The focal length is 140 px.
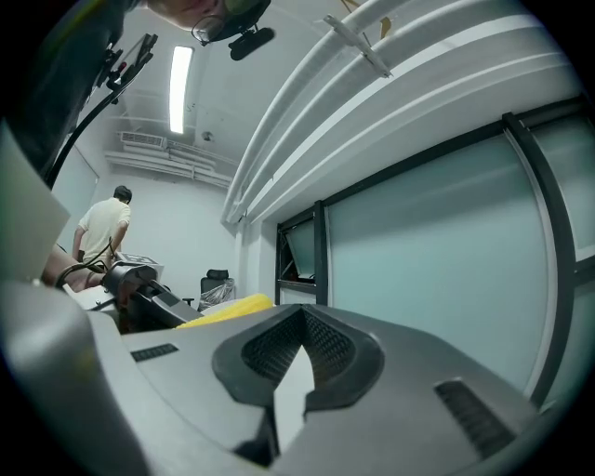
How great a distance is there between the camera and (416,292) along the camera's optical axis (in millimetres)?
640

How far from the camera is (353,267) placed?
105.0 centimetres

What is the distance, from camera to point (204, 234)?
2.451 metres

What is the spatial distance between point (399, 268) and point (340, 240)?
1.765ft

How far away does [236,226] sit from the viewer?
9.394 ft

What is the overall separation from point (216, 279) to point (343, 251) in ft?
6.277

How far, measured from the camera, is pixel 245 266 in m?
2.386

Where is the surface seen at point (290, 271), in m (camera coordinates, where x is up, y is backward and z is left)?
(-0.536, -2.047, 0.120)

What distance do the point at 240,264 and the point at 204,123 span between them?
2.462m

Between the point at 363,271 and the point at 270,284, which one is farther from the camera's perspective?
the point at 270,284

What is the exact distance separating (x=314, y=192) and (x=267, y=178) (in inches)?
19.83

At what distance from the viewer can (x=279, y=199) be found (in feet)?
5.161

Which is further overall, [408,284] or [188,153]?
[188,153]

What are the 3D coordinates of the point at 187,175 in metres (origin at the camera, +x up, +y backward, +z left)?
(1.217, -2.251, 2.228)

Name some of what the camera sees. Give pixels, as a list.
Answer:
- corn (228,309)

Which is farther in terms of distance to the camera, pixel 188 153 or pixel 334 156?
pixel 188 153

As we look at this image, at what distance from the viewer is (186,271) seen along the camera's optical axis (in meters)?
2.129

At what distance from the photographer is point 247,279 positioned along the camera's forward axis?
2253mm
